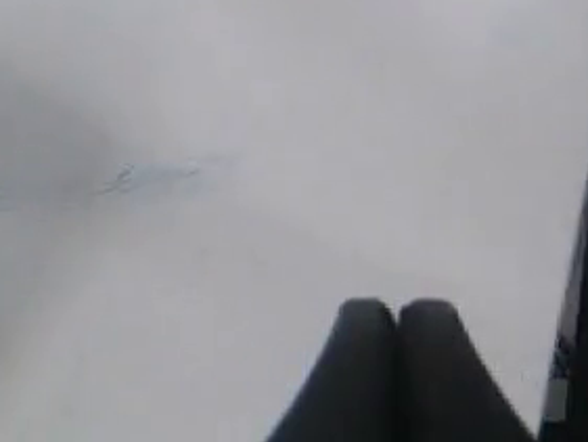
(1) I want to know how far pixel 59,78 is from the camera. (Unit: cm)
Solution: 26.8
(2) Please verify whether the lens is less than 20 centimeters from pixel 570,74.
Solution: No.
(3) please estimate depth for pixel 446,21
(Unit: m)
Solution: 0.326
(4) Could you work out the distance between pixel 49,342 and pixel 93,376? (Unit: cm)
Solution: 1.3
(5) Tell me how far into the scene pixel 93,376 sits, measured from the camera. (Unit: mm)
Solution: 246
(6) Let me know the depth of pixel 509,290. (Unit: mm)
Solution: 299
